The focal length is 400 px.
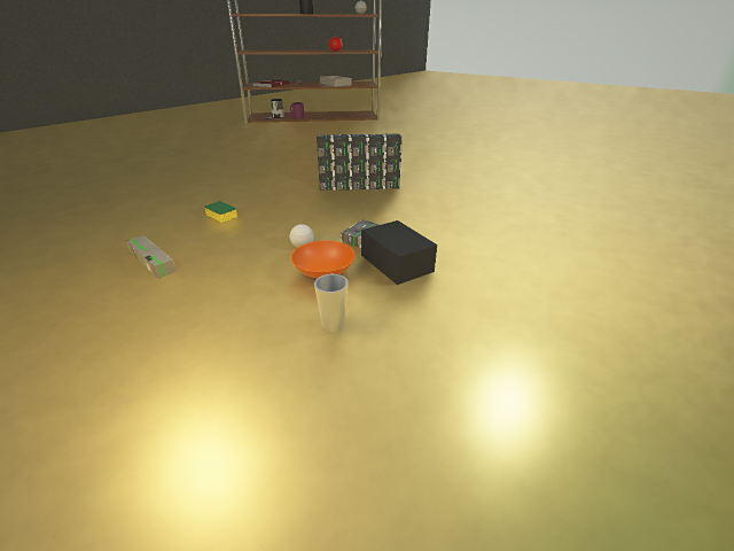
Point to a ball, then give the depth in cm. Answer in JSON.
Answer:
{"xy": [301, 235], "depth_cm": 108.0}

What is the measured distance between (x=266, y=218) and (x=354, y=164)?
401 millimetres

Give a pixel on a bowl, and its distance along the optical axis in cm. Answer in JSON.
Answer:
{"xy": [322, 258], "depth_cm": 105.9}

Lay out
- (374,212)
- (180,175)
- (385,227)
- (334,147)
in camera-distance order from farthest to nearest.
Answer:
(180,175)
(334,147)
(374,212)
(385,227)

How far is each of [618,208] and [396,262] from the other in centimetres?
93.4

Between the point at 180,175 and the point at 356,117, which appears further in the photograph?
the point at 356,117

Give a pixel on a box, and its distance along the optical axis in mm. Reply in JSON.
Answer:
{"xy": [398, 251], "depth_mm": 944}

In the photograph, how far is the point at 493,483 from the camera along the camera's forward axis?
551mm

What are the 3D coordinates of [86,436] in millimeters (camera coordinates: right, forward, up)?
(-429, 611, -247)

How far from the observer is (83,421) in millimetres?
633

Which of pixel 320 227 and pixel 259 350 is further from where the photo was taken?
pixel 320 227

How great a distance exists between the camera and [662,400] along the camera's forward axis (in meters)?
0.675

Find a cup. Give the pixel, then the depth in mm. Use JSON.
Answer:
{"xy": [332, 301], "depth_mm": 768}

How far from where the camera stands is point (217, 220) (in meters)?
1.277

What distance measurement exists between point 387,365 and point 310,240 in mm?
483

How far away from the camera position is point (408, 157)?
6.187 ft

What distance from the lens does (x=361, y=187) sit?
4.985 ft

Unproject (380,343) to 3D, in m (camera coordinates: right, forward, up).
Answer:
(0.026, 0.791, -0.135)

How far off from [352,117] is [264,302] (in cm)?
205.1

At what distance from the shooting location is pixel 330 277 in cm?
81.0

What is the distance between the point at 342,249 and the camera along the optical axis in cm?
105.4
